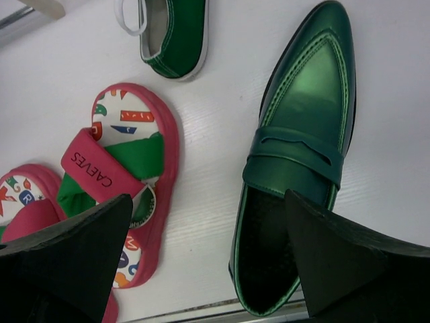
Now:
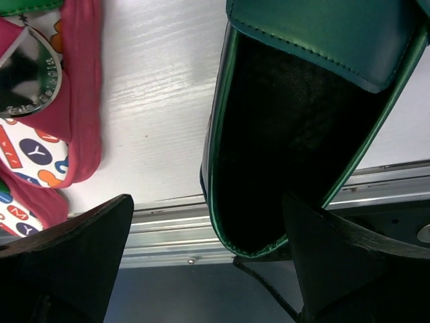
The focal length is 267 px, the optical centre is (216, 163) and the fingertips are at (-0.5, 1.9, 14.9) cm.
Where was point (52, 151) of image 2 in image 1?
[130, 257]
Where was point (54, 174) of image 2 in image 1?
[125, 276]
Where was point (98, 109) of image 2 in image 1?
[162, 230]
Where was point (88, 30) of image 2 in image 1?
[168, 185]
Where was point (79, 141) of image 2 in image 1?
[149, 250]
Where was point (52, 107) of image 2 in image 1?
[145, 225]
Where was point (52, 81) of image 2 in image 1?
[150, 210]
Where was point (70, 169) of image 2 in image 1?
[138, 271]
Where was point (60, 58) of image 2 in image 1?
[156, 199]
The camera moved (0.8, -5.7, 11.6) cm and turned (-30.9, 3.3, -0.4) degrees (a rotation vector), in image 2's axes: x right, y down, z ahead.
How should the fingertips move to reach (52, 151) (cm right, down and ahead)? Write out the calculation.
Same point in image 1: (130, 257)
Lens distortion: small
With the camera's turn undone = (130, 257) rotated by (30.9, -3.3, 0.4) degrees = (116, 108)
Parallax in x = 116 - 52 = 64 px
Pixels from centre = 116 - 216 = -100 px
Depth = (focal length * move right - pixels from centre * move ahead) / parallax = (267 * 0.8 - (-100) * 11.6) / 64 = (213.6 - (-1160)) / 64 = 1373.6 / 64 = 21.5 cm
Right of the camera ~ -13.5 cm
Down from the camera ~ -1.0 cm
From the fingertips = (right, down, depth) - fingertips = (-13.5, -1.0, 21.5) - (-0.5, 1.9, 14.9) = (-13.0, -2.9, 6.6) cm
Between the fingers? no
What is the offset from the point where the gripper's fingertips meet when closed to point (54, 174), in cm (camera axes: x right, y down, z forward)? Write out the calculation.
Same point in image 1: (125, 276)
Lens distortion: small
With the camera's turn undone = (125, 276) rotated by (30.9, -3.3, 0.4) degrees = (114, 126)
Parallax in x = 114 - 54 = 60 px
Pixels from centre = 114 - 216 = -102 px
Depth = (focal length * move right - pixels from centre * move ahead) / parallax = (267 * 0.8 - (-102) * 11.6) / 60 = (213.6 - (-1183.2)) / 60 = 1396.8 / 60 = 23.3 cm
Right of the camera ~ -14.4 cm
Down from the camera ~ 1.0 cm
From the fingertips = (right, down, depth) - fingertips = (-14.4, 1.0, 23.3) - (-0.5, 1.9, 14.9) = (-13.9, -0.9, 8.4) cm
Between the fingers? no
